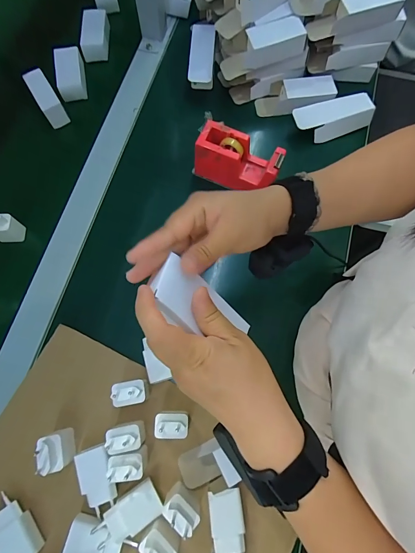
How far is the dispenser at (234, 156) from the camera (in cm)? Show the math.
Endpoints: (194, 144), (276, 178)
Real size ≈ 13.7 cm
Size in pixels = sqrt((276 - 194)^2 + (178 - 144)^2) = 89 px
Focal length ≈ 310 px
Depth = focal length * real size / size in pixels = 310 * 13.7 / 89 = 47.7 cm
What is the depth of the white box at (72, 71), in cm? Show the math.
Endpoints: (67, 47), (73, 101)
Real size ≈ 10.0 cm
Size in pixels = sqrt((73 - 67)^2 + (101 - 47)^2) = 54 px
Depth = focal length * real size / size in pixels = 310 * 10.0 / 54 = 57.4 cm
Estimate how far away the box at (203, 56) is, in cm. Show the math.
Endpoints: (203, 23), (199, 89)
Real size ≈ 12.0 cm
Size in pixels = sqrt((203 - 199)^2 + (89 - 23)^2) = 66 px
Depth = focal length * real size / size in pixels = 310 * 12.0 / 66 = 56.4 cm
